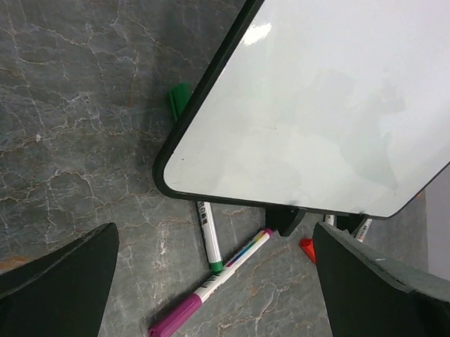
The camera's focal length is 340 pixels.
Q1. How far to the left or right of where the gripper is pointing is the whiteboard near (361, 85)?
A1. Right 10.1 cm.

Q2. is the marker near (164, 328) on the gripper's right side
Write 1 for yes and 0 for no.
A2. 0

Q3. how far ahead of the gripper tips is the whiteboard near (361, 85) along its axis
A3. Approx. 12.2 cm.

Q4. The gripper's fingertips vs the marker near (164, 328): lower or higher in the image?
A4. Higher.

